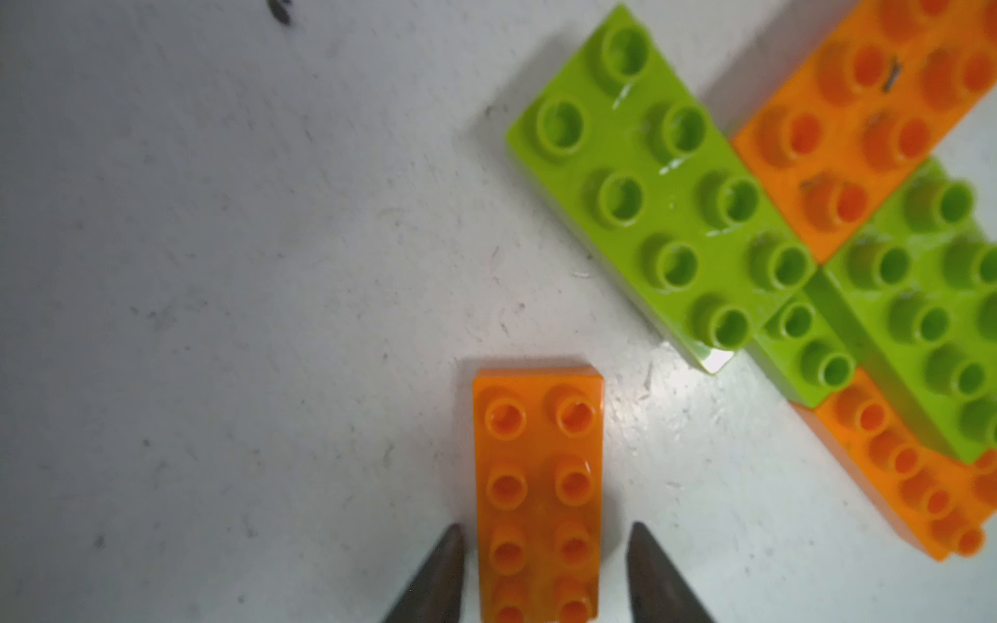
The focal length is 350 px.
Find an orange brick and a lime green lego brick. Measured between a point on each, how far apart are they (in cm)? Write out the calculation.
Orange brick: pixel (857, 120), depth ≈ 7.1 cm
Lime green lego brick: pixel (645, 180), depth ≈ 6.9 cm
Offset across the image ≈ 4.6 cm
Depth offset = 7.1 − 6.9 = 0.2 cm
Distance = √(offset across the image² + depth offset²) = √(4.6² + 0.2²) = 4.6 cm
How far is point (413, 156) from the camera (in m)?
0.077
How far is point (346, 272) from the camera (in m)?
0.080
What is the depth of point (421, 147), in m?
0.077
